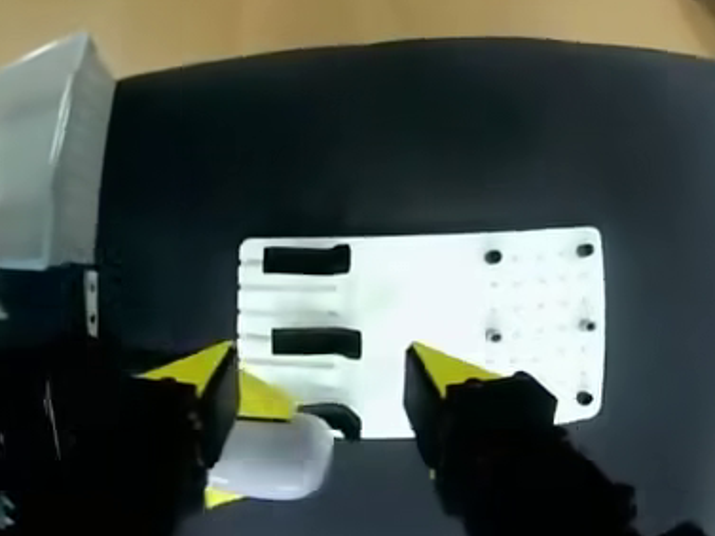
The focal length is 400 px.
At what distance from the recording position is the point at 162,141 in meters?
0.346

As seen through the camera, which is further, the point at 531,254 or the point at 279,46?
the point at 279,46

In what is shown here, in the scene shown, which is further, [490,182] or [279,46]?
[279,46]

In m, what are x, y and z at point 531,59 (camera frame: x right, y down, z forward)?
(0.168, -0.189, 0.314)

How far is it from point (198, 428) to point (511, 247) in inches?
10.82

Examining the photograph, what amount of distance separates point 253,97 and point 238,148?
0.053m

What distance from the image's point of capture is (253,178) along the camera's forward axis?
331 mm

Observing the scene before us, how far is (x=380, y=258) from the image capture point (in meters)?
0.309

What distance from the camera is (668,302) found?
0.929ft

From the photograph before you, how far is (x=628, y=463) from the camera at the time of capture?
275mm

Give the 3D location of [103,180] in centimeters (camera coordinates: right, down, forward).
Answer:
(-26.3, -8.2, 35.0)

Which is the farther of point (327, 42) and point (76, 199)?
point (327, 42)

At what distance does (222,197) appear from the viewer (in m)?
0.333

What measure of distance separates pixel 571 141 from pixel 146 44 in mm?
1573

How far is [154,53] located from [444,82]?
1400 millimetres

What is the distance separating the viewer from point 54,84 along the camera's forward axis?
0.343m

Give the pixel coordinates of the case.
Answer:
(274, 459)

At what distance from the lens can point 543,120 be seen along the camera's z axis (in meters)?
0.309
